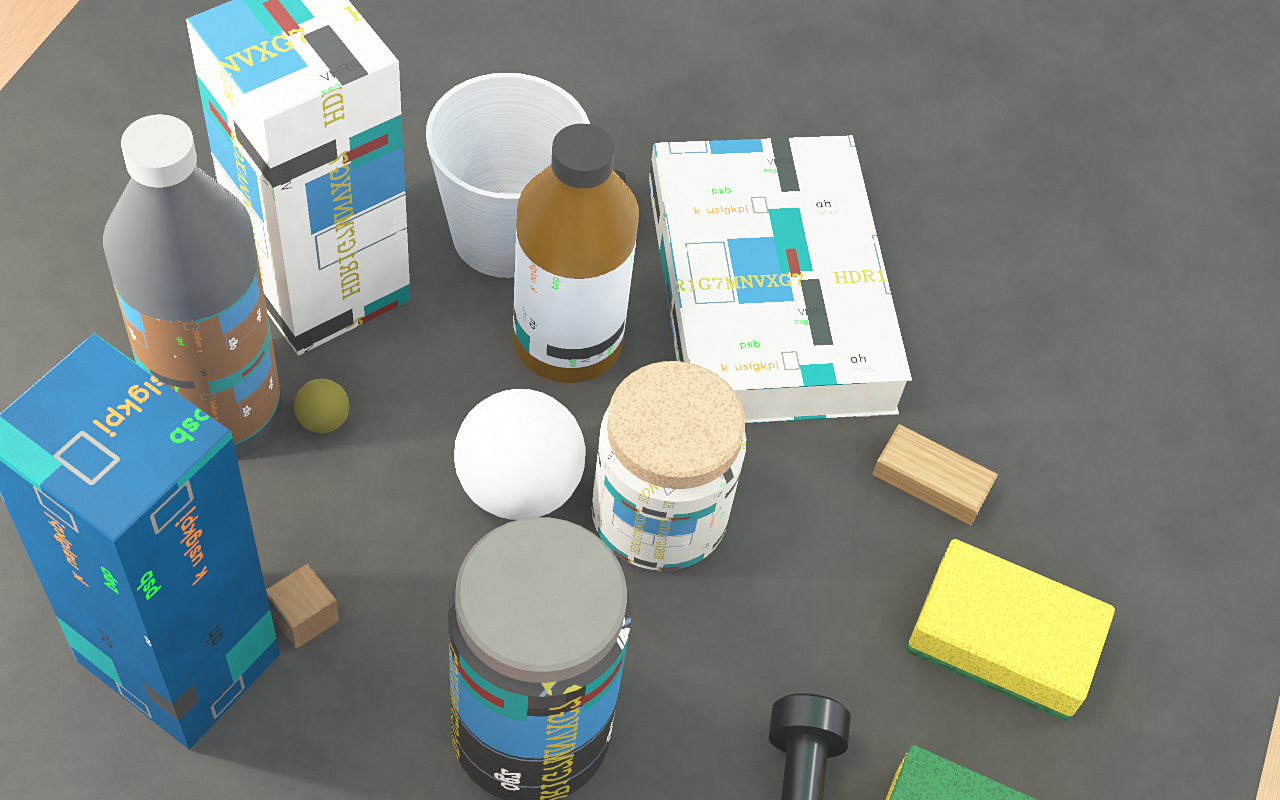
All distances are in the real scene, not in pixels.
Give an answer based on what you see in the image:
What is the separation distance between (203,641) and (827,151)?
463 millimetres

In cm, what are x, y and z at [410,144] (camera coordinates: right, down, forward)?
(-13.7, -15.2, 103.7)

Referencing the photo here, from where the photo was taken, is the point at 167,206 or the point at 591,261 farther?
the point at 591,261

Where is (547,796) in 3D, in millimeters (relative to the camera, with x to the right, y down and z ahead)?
(-43, 185, 811)

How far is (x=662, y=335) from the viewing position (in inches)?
38.43

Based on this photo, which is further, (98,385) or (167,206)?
(167,206)

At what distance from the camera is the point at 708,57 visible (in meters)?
1.095

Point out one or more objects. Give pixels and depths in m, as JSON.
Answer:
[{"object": "sponge", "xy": [1011, 630], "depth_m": 0.860}, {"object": "box", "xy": [139, 536], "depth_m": 0.664}]

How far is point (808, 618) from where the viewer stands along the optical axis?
0.888 meters

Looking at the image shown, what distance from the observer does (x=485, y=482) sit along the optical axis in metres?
0.861

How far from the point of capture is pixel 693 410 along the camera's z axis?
0.834 m

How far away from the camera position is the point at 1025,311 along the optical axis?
1.006 metres

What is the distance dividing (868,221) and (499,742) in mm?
389

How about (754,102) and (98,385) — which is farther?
(754,102)

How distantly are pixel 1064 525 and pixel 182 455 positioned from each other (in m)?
0.481

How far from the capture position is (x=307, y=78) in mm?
804

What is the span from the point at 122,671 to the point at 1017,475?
473 millimetres

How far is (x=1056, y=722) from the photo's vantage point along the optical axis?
868 mm
